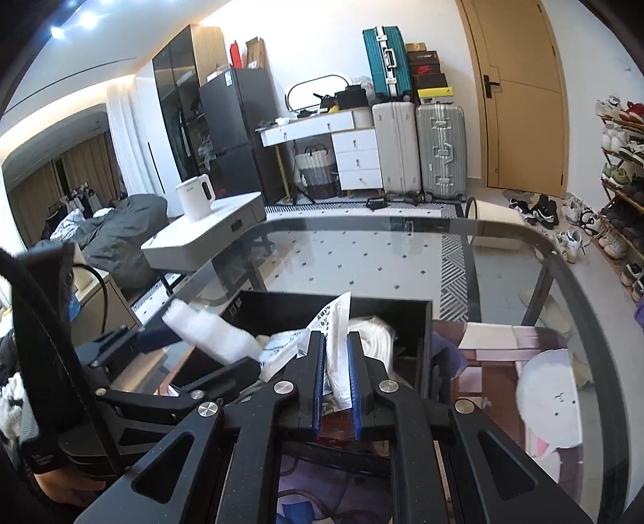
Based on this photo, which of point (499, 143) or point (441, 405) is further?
point (499, 143)

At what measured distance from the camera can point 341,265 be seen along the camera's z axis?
39.7 centimetres

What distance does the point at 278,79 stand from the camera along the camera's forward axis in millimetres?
1810

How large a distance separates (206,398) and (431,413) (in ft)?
0.35

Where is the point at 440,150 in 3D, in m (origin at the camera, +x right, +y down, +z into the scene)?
(0.737, -0.883, 1.425)

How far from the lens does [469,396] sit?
0.569ft

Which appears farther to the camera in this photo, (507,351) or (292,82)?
(292,82)

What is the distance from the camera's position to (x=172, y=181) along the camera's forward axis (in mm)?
2495

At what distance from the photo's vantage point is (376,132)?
1.53 m

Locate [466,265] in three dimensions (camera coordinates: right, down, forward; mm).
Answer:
(202, -22, 338)

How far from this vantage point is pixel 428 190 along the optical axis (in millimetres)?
1665

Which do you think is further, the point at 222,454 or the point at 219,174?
the point at 219,174

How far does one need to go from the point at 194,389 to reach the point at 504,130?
8.021ft

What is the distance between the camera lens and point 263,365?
0.457ft

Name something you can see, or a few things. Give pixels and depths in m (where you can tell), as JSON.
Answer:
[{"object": "patterned rug", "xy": [386, 269]}, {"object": "white printed plastic pouch", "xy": [336, 323], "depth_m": 0.127}]

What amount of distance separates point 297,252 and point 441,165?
4.963 feet

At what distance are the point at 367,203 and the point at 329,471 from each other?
1767 millimetres

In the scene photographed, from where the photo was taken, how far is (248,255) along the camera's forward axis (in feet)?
1.59
